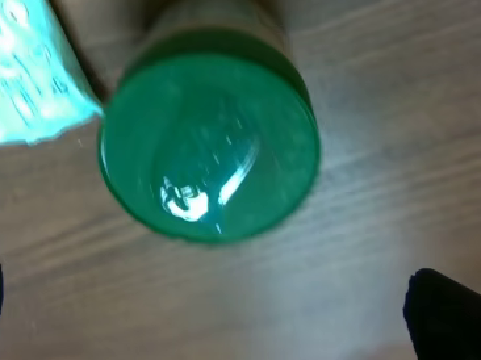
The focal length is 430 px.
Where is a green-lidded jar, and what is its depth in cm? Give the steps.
Position in the image: (210, 138)
Edge pixels: (128, 72), (313, 180)
Span in the image = √((313 - 128)² + (180 - 72)²) = 214 px
True span ≈ 6.2 cm
Depth = focal length × true span / span in the image = 430 × 6.2 / 214 = 12.5 cm
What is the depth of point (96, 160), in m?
0.23
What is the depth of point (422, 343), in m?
0.09
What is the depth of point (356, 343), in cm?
28.7
